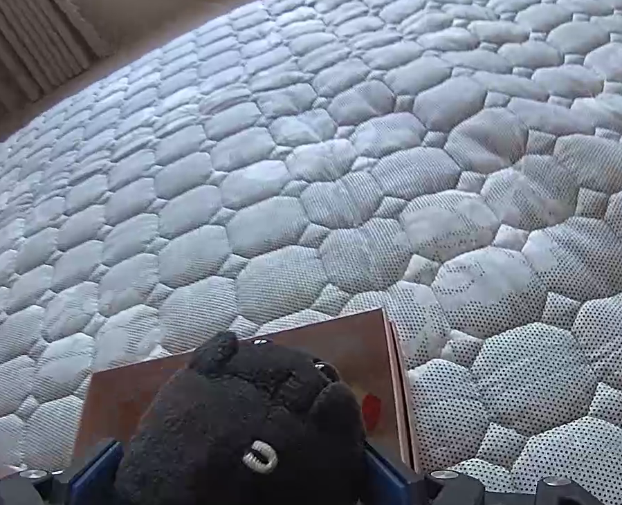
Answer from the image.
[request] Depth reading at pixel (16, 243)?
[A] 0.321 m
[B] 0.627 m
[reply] [B] 0.627 m
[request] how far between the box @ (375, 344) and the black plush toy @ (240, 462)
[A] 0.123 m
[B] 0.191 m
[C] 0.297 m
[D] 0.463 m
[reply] [B] 0.191 m
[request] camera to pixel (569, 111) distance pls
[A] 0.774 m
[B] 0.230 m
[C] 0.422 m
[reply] [C] 0.422 m
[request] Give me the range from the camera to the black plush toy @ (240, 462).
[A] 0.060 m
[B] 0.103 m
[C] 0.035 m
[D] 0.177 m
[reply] [B] 0.103 m
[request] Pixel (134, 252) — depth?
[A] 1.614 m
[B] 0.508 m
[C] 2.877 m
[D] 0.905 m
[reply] [B] 0.508 m
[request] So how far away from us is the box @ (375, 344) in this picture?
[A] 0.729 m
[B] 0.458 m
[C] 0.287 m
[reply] [C] 0.287 m
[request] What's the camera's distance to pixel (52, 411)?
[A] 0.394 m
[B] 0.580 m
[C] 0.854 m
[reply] [A] 0.394 m
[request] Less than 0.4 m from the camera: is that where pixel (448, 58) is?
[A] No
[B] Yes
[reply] [A] No
